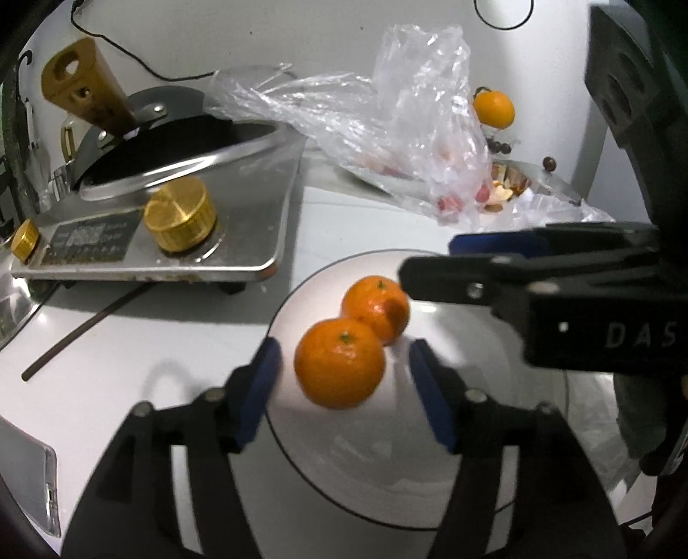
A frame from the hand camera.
### For this image, determine the depth of the surface at (322, 149). Give it in cm. Format: JSON
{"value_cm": 29.6}

### What distance separates the surface at (317, 58) from the surface at (367, 161) in cm? Format: JSON
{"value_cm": 32.7}

### Guess how far the surface at (238, 112) is from the lens. Give it in cm. Format: JSON
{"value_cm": 26.4}

### What distance is the surface at (367, 161) from the camera at in cm? Format: JSON
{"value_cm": 30.4}

### Camera distance of the surface at (148, 252) in cm? Format: JSON
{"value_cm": 12.3}

### I want to know how far the surface at (502, 327) is from the camera. Give it in cm. Format: JSON
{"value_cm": 16.1}

